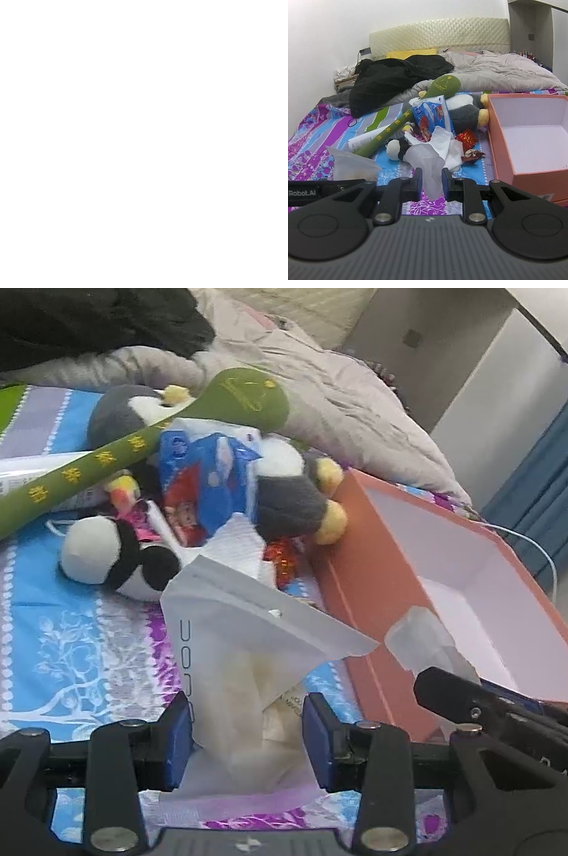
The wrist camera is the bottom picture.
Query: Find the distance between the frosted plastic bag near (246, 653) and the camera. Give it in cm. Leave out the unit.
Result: 14.6
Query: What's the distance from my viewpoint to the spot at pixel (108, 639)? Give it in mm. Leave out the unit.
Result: 340
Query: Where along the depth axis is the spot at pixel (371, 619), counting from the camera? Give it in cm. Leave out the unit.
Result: 44.5
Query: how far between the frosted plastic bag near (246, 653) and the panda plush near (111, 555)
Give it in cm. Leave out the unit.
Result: 24.9
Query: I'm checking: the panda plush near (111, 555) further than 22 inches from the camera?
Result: no
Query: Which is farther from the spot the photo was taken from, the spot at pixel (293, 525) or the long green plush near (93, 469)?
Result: spot at pixel (293, 525)
